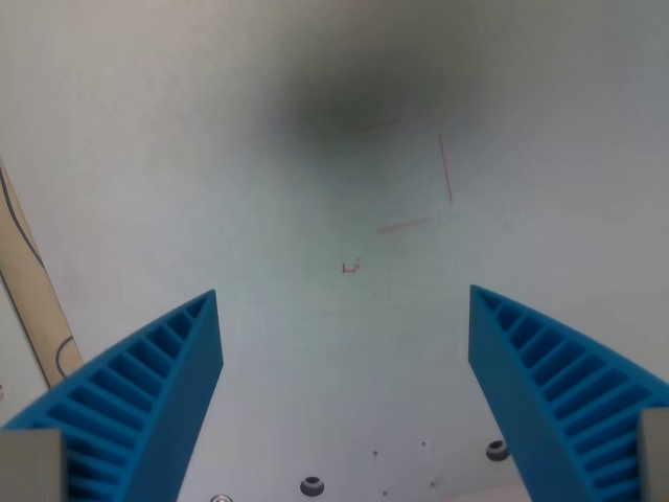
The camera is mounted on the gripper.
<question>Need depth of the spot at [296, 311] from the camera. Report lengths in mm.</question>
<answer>approximately 412 mm</answer>
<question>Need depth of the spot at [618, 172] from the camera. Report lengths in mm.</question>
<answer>approximately 388 mm</answer>
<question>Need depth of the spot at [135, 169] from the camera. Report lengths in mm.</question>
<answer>approximately 384 mm</answer>
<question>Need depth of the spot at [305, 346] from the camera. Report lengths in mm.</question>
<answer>approximately 419 mm</answer>
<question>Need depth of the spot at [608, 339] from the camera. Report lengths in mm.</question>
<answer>approximately 421 mm</answer>
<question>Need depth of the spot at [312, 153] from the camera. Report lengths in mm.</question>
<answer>approximately 382 mm</answer>
